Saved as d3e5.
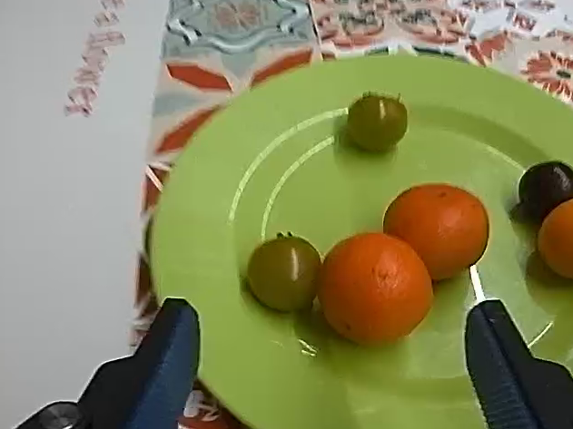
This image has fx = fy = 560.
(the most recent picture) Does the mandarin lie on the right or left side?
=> right
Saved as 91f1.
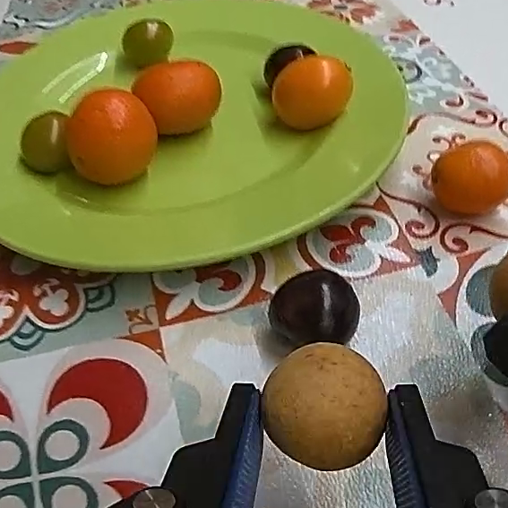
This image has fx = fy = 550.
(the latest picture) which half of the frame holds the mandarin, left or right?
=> left
